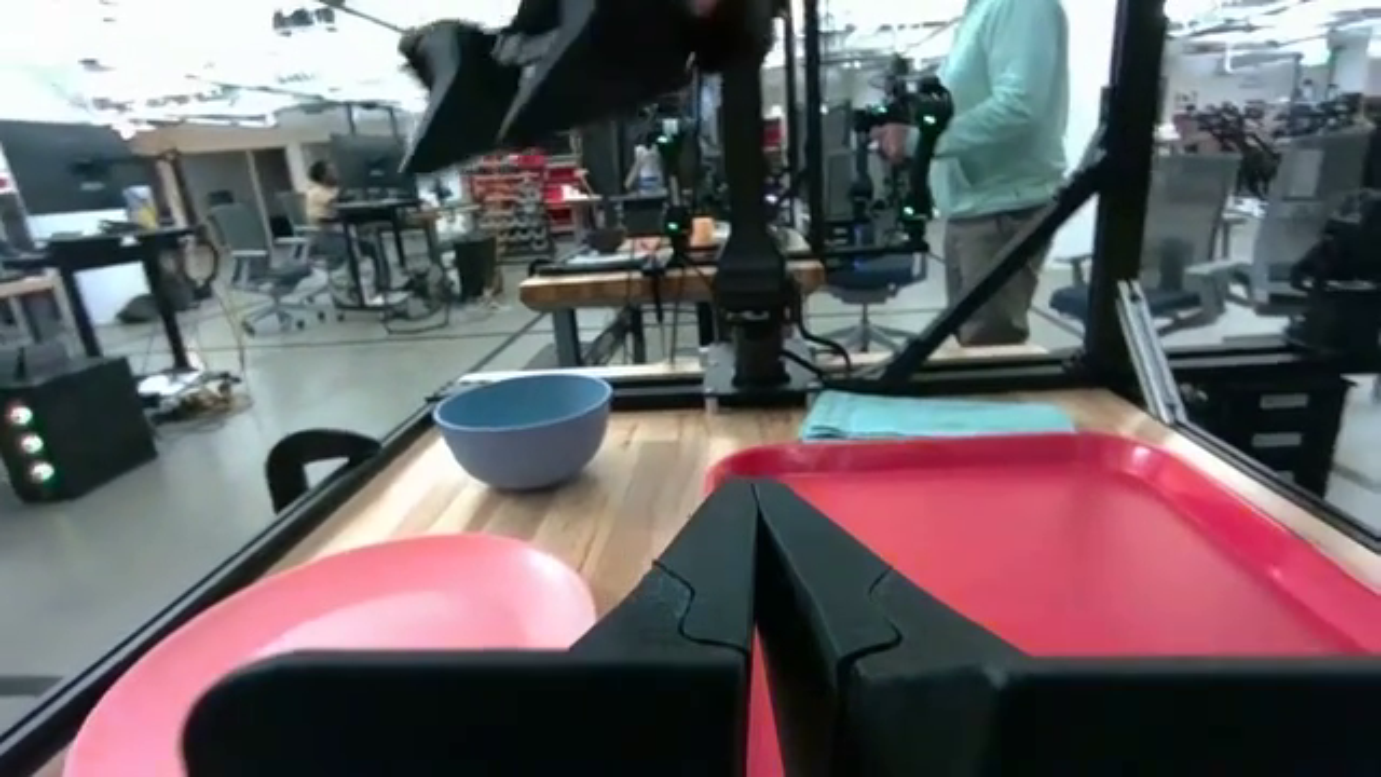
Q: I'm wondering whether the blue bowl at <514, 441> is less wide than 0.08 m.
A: No.
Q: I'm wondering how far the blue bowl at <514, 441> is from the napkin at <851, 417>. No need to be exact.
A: 0.33 m.
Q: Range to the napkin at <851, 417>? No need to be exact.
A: 0.70 m.
